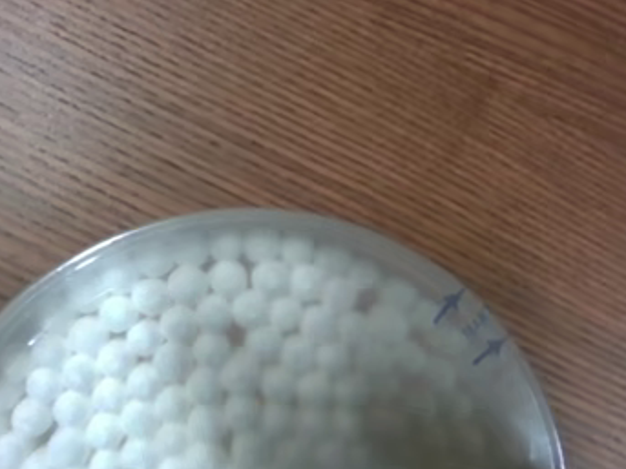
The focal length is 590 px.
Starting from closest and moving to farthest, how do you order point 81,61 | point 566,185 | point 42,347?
point 42,347, point 81,61, point 566,185

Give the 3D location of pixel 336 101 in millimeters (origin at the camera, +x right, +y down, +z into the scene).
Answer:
(6, -34, 157)

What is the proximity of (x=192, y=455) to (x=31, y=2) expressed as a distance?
124 mm

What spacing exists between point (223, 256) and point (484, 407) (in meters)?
0.04

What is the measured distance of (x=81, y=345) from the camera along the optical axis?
0.07m

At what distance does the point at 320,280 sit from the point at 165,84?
94mm

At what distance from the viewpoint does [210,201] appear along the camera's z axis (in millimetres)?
151

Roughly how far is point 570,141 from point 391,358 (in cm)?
11.5

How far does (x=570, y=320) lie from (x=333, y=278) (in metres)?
0.12

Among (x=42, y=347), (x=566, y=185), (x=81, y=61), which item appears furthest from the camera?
(x=566, y=185)

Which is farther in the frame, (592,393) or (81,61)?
(592,393)

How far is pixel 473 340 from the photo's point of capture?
0.08 m

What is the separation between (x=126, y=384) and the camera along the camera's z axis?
71 millimetres

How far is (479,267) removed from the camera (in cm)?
16.3

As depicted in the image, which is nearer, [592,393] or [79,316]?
[79,316]

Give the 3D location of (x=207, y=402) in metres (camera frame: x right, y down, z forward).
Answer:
(-0.013, 0.021, 0.073)

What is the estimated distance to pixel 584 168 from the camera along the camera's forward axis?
16.8 cm

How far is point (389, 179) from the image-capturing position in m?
0.16

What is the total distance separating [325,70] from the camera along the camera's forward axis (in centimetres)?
15.6

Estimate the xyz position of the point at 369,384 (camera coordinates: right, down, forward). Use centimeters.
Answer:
(0.7, 1.9, 7.6)

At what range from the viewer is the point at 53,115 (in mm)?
145

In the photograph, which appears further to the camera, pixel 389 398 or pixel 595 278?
pixel 595 278

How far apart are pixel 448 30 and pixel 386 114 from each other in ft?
0.09
